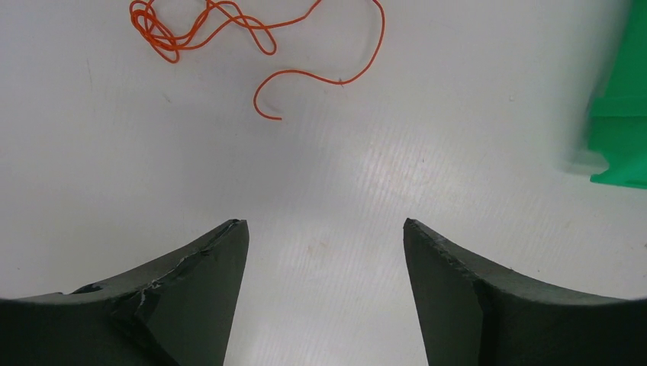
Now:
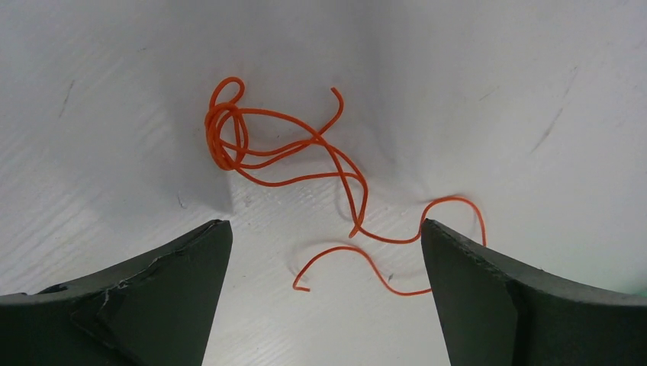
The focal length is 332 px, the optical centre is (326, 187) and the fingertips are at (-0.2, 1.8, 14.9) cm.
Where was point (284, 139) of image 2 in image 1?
[192, 17]
